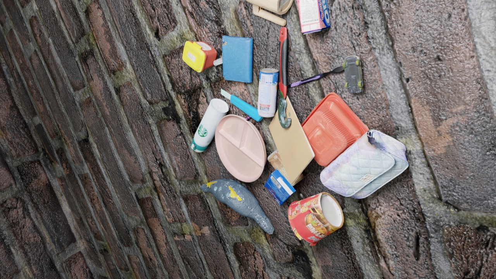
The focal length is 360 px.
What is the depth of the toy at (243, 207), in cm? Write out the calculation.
Edge pixels: (202, 184), (274, 231)
Real size across the line of sight ≈ 30.5 cm
Size in the image = sqrt((274 - 202)^2 + (231 - 184)^2) = 86 px
Depth = focal length * real size / size in the image = 360 * 30.5 / 86 = 127.7 cm
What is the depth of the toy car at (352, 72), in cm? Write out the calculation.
Edge pixels: (351, 55), (354, 93)
Real size across the line of sight ≈ 9.2 cm
Size in the image = sqrt((354 - 351)^2 + (93 - 55)^2) = 38 px
Depth = focal length * real size / size in the image = 360 * 9.2 / 38 = 87.2 cm
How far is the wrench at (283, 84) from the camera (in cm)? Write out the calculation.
Edge pixels: (280, 29), (285, 128)
Real size across the line of sight ≈ 27.4 cm
Size in the image = sqrt((285 - 280)^2 + (128 - 29)^2) = 99 px
Depth = focal length * real size / size in the image = 360 * 27.4 / 99 = 99.6 cm
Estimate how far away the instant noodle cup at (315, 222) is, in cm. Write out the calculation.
Edge pixels: (290, 227), (342, 210)
Real size across the line of sight ≈ 15.6 cm
Size in the image = sqrt((342 - 290)^2 + (227 - 210)^2) = 55 px
Depth = focal length * real size / size in the image = 360 * 15.6 / 55 = 102.1 cm
